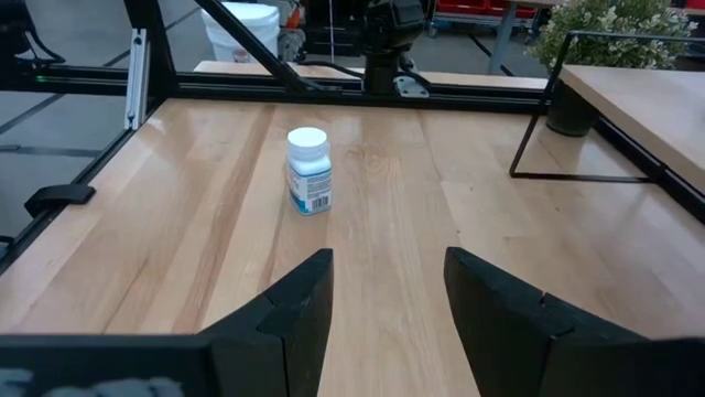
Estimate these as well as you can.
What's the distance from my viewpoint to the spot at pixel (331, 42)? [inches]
126.1 in.
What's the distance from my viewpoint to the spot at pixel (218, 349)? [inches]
1.5 in.
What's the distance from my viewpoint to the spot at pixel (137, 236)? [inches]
13.8 in.
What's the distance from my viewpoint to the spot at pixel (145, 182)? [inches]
16.5 in.
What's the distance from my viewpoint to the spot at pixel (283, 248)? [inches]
13.8 in.
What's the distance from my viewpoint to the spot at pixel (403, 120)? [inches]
22.7 in.
